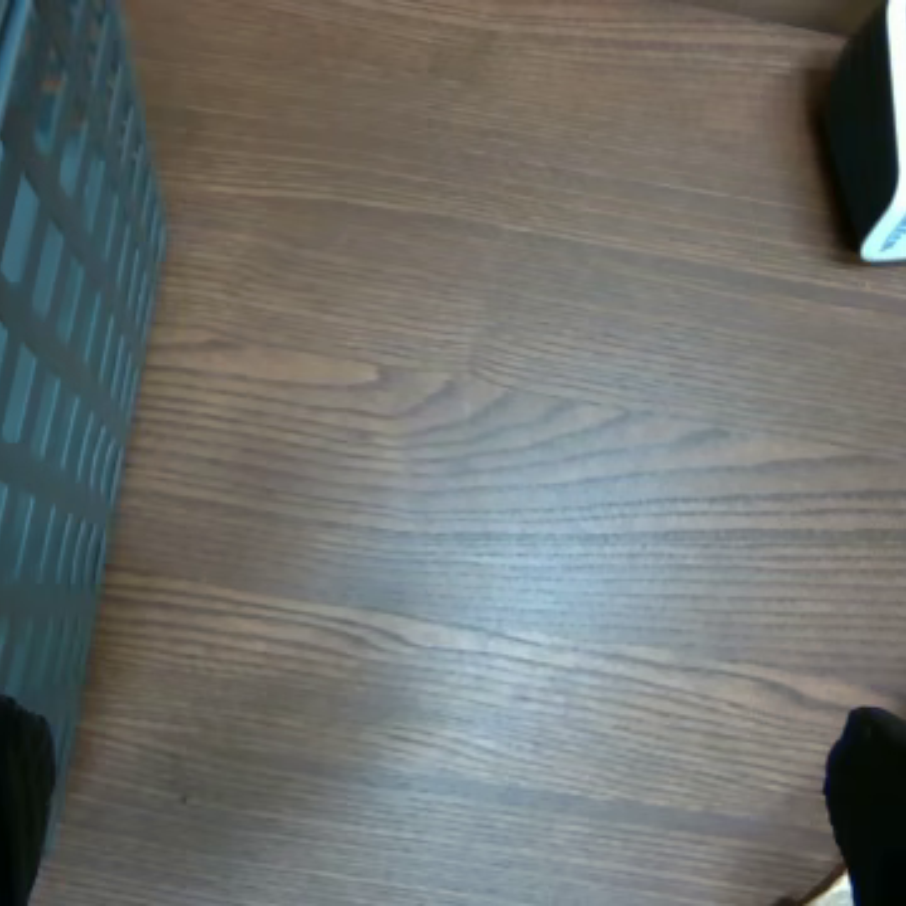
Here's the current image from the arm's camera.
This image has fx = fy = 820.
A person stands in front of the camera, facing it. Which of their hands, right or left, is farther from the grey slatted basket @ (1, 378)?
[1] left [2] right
1

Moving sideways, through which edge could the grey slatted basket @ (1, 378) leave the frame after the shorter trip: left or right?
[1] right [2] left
2

